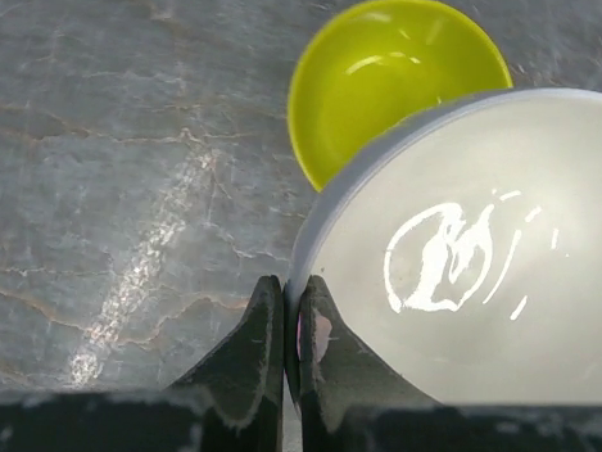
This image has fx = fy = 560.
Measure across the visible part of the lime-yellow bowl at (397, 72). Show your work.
Real span ≈ 10.5 cm
Edge pixels: (287, 124), (474, 23)
Span in the image = sqrt((474 - 287)^2 + (124 - 23)^2) = 213 px
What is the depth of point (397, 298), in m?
0.178
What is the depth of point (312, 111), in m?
0.290
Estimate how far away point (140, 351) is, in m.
0.323
